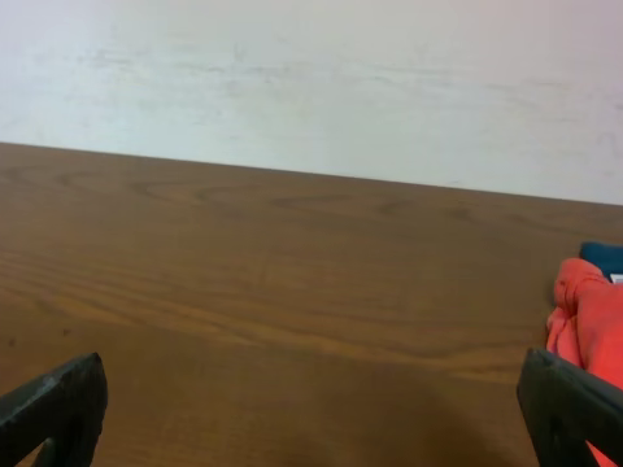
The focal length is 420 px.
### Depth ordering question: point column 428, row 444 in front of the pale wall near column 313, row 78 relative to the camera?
Yes

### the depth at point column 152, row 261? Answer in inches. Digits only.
16.4

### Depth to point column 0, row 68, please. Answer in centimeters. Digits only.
61.7

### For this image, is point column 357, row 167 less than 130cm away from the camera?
Yes

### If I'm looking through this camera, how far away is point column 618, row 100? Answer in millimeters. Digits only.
497

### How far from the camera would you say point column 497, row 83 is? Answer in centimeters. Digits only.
50.9

